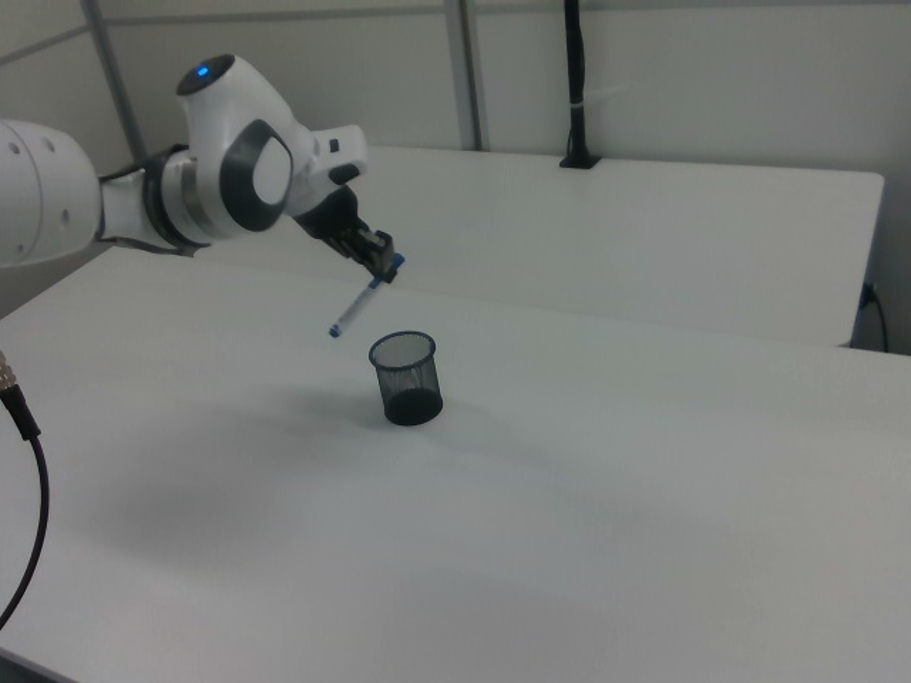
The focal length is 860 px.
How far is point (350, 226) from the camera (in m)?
1.01
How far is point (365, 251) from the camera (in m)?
1.06
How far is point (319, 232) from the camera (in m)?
1.00
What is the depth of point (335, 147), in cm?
94.8
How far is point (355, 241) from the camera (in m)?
1.03
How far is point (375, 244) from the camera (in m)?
1.02
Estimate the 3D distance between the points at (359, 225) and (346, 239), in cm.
2.9
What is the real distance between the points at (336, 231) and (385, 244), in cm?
5.9
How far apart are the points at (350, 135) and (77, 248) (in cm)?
36.1
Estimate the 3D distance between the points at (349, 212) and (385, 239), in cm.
5.3
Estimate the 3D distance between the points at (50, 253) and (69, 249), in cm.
1.7
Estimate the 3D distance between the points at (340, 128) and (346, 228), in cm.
11.3
